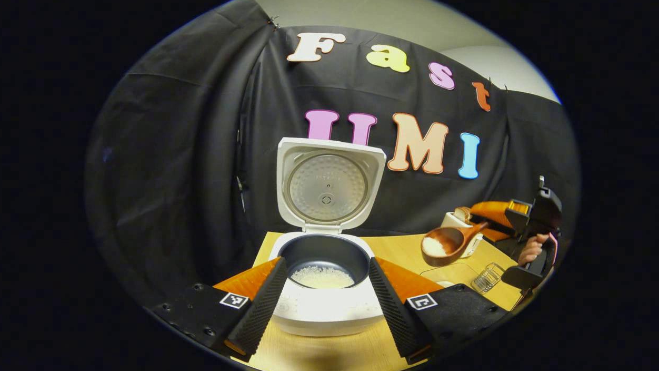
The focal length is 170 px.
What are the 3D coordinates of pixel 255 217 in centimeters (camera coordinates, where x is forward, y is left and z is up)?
(68.1, 33.0, -15.9)

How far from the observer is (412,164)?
717mm

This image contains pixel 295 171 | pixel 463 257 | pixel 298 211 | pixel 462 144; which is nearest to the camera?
pixel 295 171

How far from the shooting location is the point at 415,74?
1.910 ft

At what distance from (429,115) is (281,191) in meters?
0.765

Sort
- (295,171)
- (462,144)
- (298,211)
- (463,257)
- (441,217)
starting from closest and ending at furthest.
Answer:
(295,171) → (298,211) → (463,257) → (462,144) → (441,217)

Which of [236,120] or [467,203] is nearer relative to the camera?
[236,120]

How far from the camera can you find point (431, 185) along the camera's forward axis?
75.3 cm

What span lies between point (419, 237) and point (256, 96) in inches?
40.63

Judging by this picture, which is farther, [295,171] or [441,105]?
[441,105]

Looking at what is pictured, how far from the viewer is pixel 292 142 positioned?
313 mm

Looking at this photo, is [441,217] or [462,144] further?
[441,217]

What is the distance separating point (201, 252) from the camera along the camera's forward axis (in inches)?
16.99

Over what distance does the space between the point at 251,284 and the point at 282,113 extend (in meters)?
0.723

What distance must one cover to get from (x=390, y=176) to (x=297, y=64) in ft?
2.510

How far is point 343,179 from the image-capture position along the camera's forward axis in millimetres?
365

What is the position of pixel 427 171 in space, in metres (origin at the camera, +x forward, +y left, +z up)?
(0.728, -0.484, 0.083)

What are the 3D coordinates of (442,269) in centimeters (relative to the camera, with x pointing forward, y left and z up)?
(43.3, -41.0, -34.3)

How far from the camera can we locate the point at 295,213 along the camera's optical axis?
39.0 cm

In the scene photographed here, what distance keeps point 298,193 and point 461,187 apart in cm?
88.0

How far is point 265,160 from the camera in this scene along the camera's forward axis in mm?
646

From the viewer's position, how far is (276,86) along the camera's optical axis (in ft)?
1.997

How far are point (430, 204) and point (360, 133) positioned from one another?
55.9 centimetres
